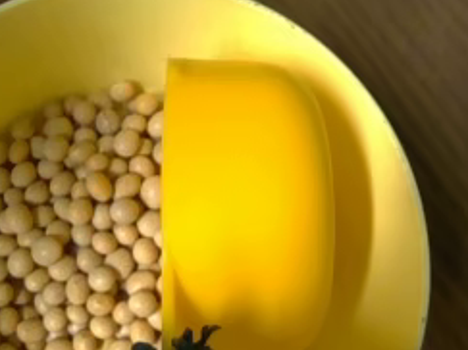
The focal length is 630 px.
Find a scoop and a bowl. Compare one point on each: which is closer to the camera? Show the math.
Scoop: at (247, 214), depth ≈ 11.5 cm
Bowl: at (89, 31), depth ≈ 14.4 cm
Compare the depths: 11.5 < 14.4
Closer: scoop
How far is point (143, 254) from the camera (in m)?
0.15
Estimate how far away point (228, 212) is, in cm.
11.5
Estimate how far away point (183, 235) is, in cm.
11.4
